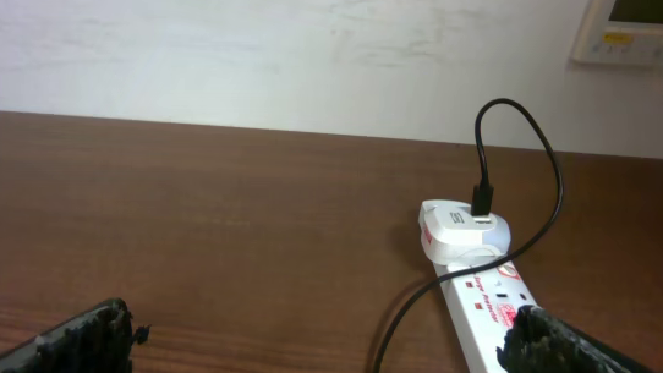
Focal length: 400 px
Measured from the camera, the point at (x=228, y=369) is 269 mm away.
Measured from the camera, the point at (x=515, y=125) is 610 mm away.
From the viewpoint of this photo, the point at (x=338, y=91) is 592 mm away.
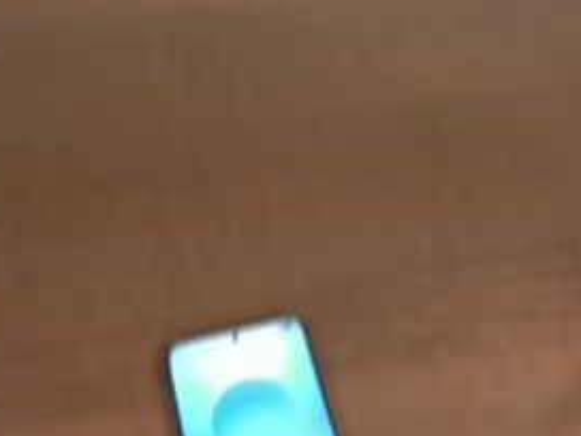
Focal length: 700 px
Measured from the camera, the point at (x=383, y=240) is 412 mm away.
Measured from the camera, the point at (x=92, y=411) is 348 mm away.
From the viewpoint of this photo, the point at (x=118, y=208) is 408 mm away.
